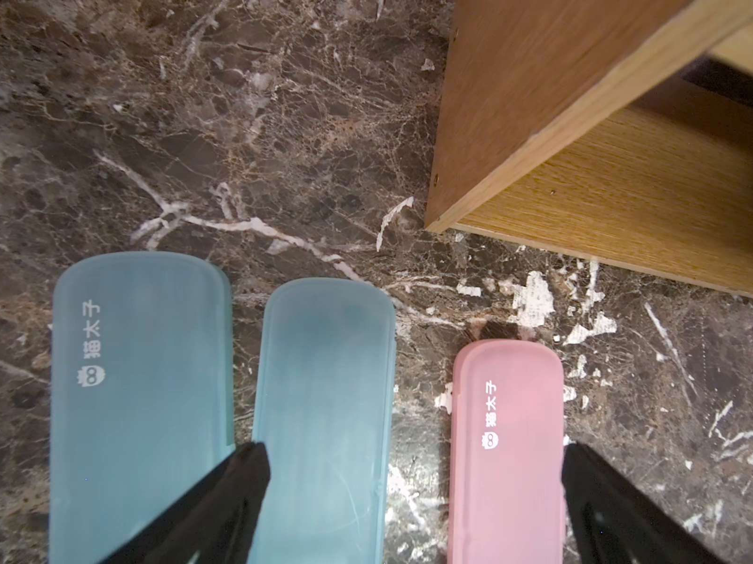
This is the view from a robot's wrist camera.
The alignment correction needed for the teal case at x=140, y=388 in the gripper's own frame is 136 mm to the left and 28 mm down.
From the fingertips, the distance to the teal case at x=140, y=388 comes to 149 mm.
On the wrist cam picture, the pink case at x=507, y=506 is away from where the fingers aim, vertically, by 118 mm down.
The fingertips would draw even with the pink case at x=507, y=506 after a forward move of 54 mm.
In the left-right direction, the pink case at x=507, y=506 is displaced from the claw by 58 mm to the right.
